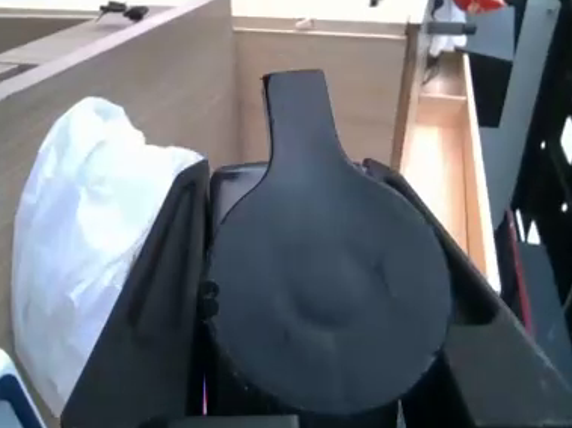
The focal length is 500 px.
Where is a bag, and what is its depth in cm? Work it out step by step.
Location: (101, 175)
Opposite edges: (15, 343), (134, 128)
Size in pixels = √((134 − 15)² + (343 − 128)²) = 246 px
Physical size ≈ 19.3 cm
Distance from the camera = focal length × physical size ÷ size in pixels = 500 × 19.3 ÷ 246 = 39.2 cm
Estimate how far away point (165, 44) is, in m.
0.548
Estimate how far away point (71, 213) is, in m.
0.358
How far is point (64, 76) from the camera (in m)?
0.401
